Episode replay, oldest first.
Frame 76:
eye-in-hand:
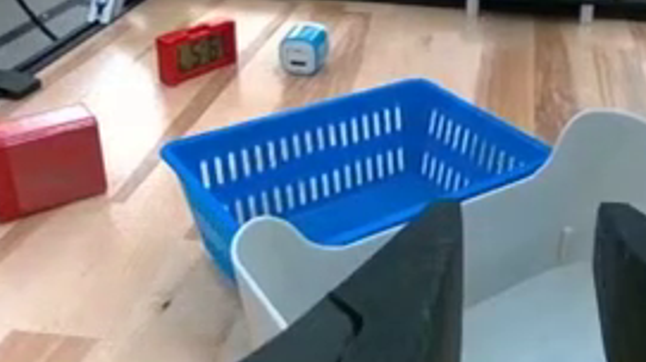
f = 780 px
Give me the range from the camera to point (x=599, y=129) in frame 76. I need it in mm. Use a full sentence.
The depth at point (x=599, y=129) in frame 76 is 339 millimetres.

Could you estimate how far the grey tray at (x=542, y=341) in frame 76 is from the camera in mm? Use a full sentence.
The grey tray at (x=542, y=341) in frame 76 appears at a camera distance of 328 millimetres.

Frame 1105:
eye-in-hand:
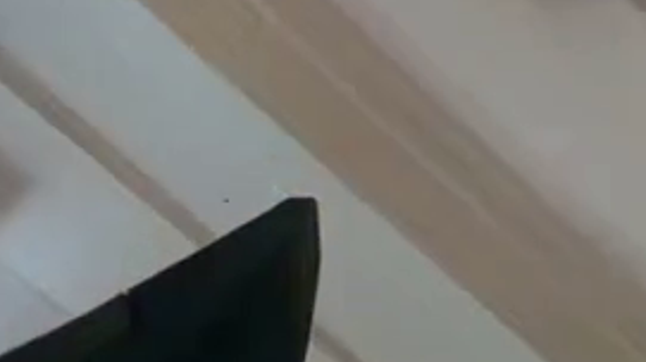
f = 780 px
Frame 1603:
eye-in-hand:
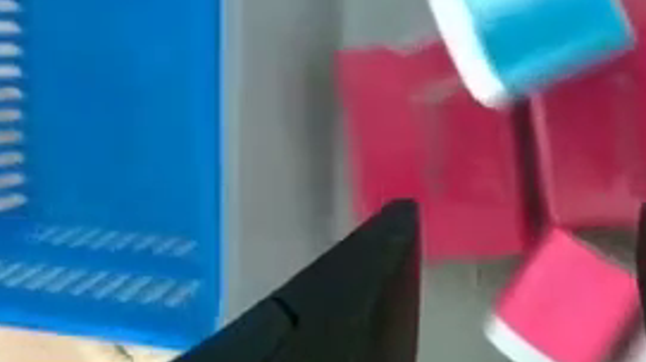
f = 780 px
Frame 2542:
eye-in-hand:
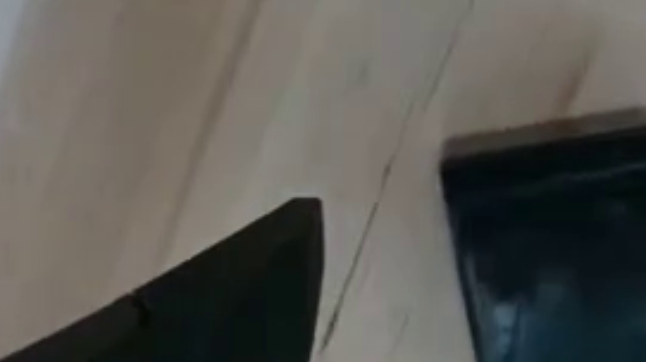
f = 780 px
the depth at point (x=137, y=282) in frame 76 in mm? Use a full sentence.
The distance between the camera and point (x=137, y=282) in frame 76 comes out to 385 millimetres.

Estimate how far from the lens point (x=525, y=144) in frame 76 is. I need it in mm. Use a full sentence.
Looking through the camera, point (x=525, y=144) in frame 76 is about 368 millimetres away.

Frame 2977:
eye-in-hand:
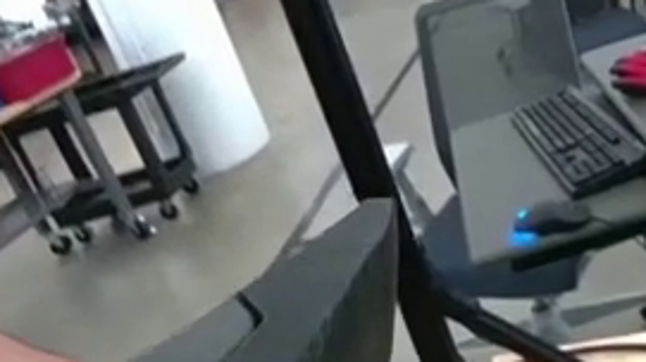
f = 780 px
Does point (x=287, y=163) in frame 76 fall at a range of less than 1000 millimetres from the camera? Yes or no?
yes

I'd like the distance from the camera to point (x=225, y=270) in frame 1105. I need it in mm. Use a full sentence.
The depth at point (x=225, y=270) in frame 1105 is 84 millimetres.

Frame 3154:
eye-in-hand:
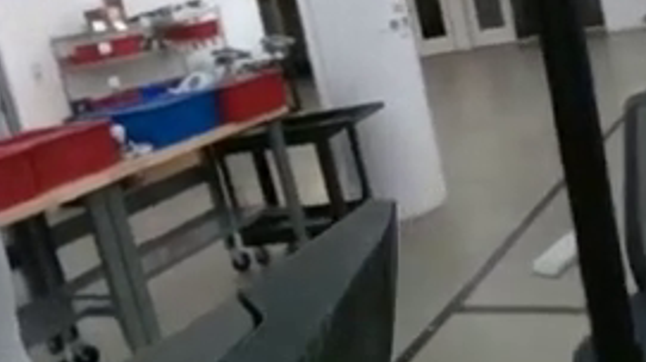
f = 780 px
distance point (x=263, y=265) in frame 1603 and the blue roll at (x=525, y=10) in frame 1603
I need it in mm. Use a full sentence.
The real-world distance between point (x=263, y=265) in frame 1603 and the blue roll at (x=525, y=10) in frame 1603 is approximately 93 millimetres.

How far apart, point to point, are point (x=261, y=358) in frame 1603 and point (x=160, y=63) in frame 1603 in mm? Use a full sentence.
As the crow flies, point (x=261, y=358) in frame 1603 to point (x=160, y=63) in frame 1603 is 199 millimetres.

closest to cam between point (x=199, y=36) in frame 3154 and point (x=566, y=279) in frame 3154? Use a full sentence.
Looking at point (x=199, y=36) in frame 3154 and point (x=566, y=279) in frame 3154, the camera sits closer to point (x=566, y=279) in frame 3154.

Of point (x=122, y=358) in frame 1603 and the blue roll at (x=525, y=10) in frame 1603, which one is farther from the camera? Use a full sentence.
Checking the blue roll at (x=525, y=10) in frame 1603 against point (x=122, y=358) in frame 1603, the farther from the camera turns out to be point (x=122, y=358) in frame 1603.

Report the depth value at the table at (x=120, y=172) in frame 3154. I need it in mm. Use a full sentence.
The camera sees the table at (x=120, y=172) in frame 3154 at a depth of 3542 millimetres.

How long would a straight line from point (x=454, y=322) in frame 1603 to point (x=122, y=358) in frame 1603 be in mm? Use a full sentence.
The vector from point (x=454, y=322) in frame 1603 to point (x=122, y=358) in frame 1603 has a length of 119 millimetres.

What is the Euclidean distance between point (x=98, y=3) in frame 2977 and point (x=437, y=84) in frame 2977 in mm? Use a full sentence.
As the crow flies, point (x=98, y=3) in frame 2977 to point (x=437, y=84) in frame 2977 is 3221 millimetres.

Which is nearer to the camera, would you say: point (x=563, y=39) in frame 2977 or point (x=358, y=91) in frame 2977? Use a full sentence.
Comparing point (x=563, y=39) in frame 2977 with point (x=358, y=91) in frame 2977, the nearer to the camera is point (x=358, y=91) in frame 2977.

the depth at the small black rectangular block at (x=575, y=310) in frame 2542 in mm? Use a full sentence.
The small black rectangular block at (x=575, y=310) in frame 2542 lies at roughly 115 millimetres from the camera.

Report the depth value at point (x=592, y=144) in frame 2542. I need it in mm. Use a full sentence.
Relative to the camera, point (x=592, y=144) in frame 2542 sits at a depth of 111 millimetres.

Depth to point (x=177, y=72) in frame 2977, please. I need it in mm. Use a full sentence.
The distance from the camera to point (x=177, y=72) in frame 2977 is 4899 millimetres.

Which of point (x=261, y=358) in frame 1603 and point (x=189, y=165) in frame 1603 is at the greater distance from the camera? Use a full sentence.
Of point (x=261, y=358) in frame 1603 and point (x=189, y=165) in frame 1603, the one sitting further away is point (x=189, y=165) in frame 1603.

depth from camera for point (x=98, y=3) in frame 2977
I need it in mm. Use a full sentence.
Point (x=98, y=3) in frame 2977 appears at a camera distance of 4777 millimetres.

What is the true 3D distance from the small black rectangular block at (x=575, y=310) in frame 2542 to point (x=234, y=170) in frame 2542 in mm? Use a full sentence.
The actual distance between the small black rectangular block at (x=575, y=310) in frame 2542 and point (x=234, y=170) in frame 2542 is close to 60 millimetres.

